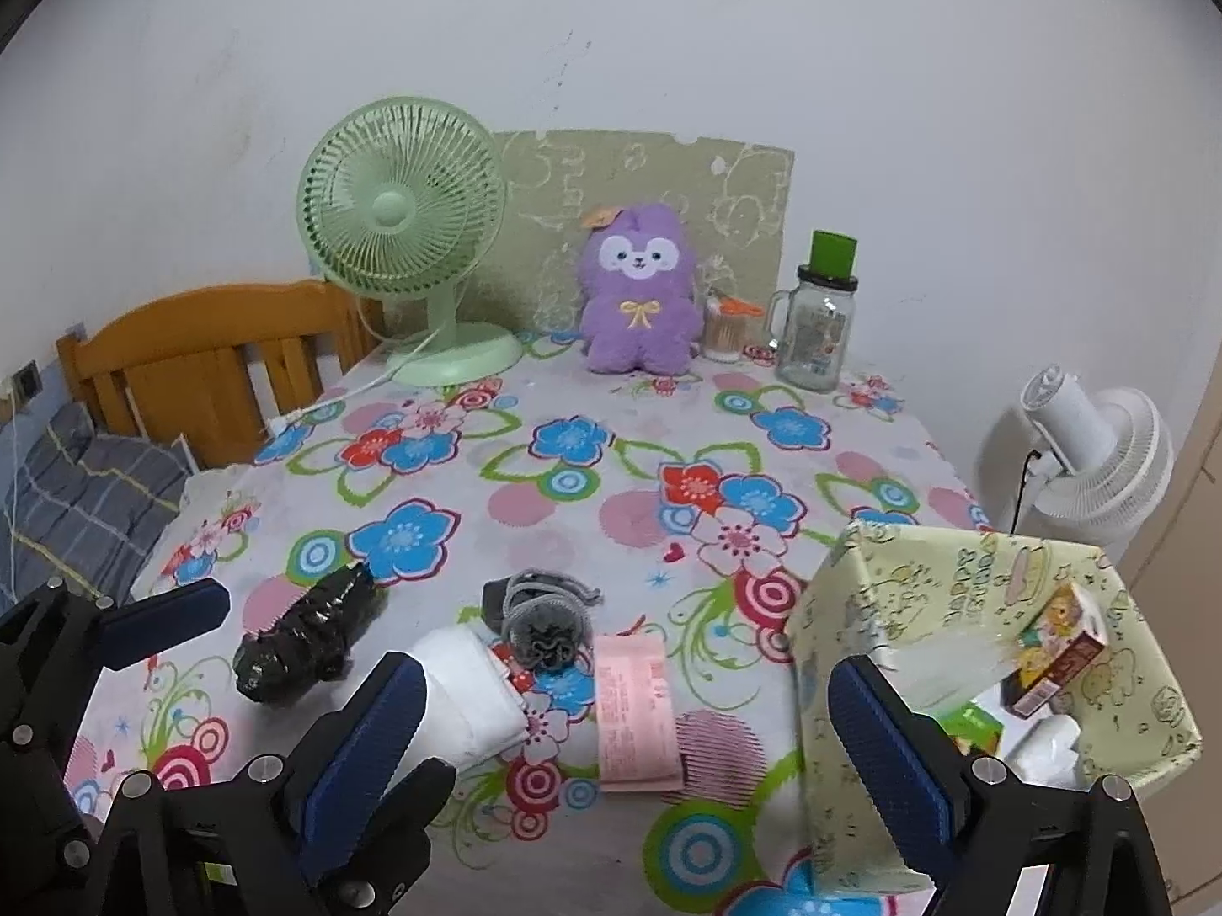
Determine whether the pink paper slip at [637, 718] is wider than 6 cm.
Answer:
no
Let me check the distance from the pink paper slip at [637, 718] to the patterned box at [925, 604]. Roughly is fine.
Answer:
about 17 cm
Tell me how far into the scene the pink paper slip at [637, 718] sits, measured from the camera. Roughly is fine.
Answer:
about 25 cm
